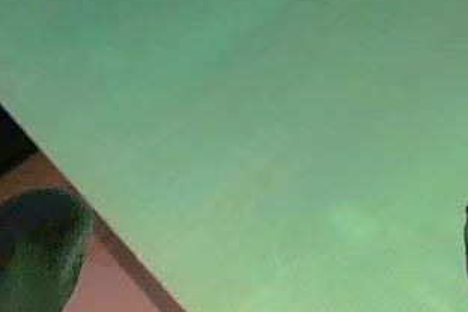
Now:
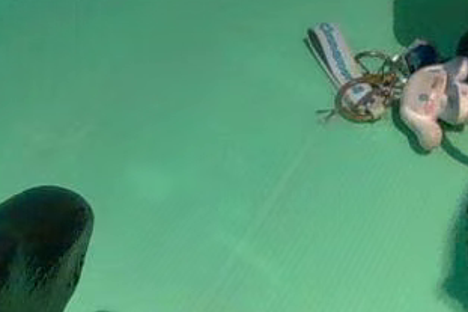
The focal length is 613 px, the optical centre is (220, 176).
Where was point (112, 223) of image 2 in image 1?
[311, 258]
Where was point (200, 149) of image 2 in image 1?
[410, 202]
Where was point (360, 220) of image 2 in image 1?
out of view
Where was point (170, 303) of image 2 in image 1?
out of view
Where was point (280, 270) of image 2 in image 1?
out of view
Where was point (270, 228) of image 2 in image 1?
out of view
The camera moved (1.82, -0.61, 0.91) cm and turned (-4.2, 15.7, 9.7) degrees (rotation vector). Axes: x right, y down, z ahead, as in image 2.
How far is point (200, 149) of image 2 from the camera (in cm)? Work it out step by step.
In image 1: (410, 202)
Lens distortion: small
Without the rotation = (410, 202) rotated by (4.2, -15.7, -9.7) degrees = (235, 140)
Parallax in x = 235 - 200 = 35 px
Pixels from centre = 235 - 220 = 15 px
Depth = (focal length * move right - pixels from centre * move ahead) / parallax = (613 * 1.82 - 15 * 0.91) / 35 = (1115.66 - 13.65) / 35 = 1102.01 / 35 = 31.5 cm
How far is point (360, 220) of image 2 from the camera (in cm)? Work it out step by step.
In image 1: out of view, so can't triangulate
Estimated depth ~ 29.0 cm
